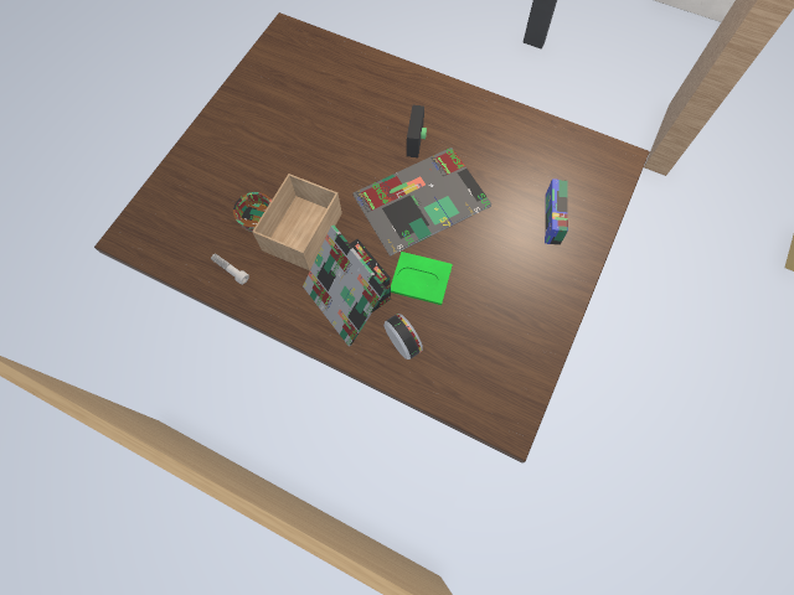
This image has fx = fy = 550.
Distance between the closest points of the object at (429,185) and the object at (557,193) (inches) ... 4.5
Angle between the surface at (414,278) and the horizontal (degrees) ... 1
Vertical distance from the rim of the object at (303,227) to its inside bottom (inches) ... 3.1
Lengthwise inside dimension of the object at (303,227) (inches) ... 5.6
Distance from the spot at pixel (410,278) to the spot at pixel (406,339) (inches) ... 6.8
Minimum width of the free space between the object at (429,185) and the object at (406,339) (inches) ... 5.9
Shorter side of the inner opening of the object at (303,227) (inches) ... 4.2
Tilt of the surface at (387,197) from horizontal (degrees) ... 0
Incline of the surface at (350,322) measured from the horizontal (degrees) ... 58
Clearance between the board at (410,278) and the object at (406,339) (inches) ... 2.5
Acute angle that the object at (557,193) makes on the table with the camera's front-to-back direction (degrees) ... 8
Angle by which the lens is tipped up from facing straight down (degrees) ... 22
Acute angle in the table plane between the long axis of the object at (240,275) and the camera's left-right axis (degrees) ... 37
